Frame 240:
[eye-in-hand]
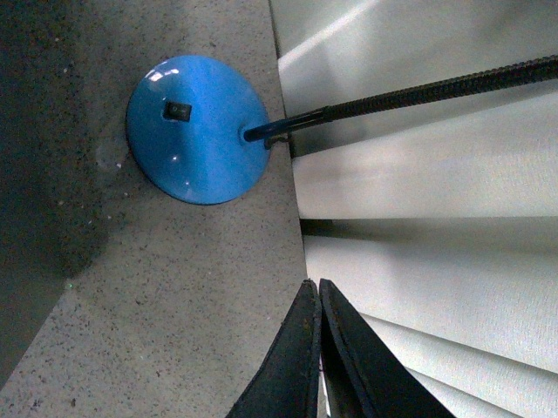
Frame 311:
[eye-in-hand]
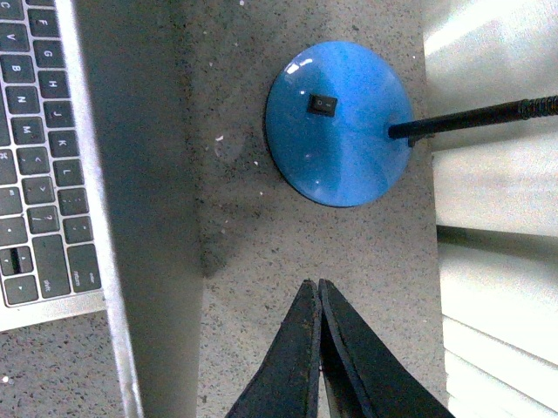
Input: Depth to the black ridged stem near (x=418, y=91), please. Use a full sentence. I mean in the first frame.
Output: Along the camera's viewing axis, the black ridged stem near (x=418, y=91) is 185 millimetres out.
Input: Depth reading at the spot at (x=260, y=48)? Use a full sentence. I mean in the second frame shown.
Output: The camera's distance to the spot at (x=260, y=48) comes out to 276 millimetres.
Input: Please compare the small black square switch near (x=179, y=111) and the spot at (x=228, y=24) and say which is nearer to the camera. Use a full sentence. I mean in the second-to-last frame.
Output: Between the small black square switch near (x=179, y=111) and the spot at (x=228, y=24), the one closer to the camera is the small black square switch near (x=179, y=111).
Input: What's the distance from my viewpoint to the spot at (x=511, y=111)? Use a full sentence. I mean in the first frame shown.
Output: The spot at (x=511, y=111) lies at roughly 214 millimetres from the camera.
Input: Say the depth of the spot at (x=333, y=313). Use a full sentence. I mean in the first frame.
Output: The range from the camera to the spot at (x=333, y=313) is 83 millimetres.
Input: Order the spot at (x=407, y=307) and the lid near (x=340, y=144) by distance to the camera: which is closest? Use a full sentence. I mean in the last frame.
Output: Depth-wise, of the spot at (x=407, y=307) and the lid near (x=340, y=144), the nearer is the lid near (x=340, y=144).
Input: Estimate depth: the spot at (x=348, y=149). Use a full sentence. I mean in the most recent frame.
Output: The spot at (x=348, y=149) has a depth from the camera of 280 millimetres.
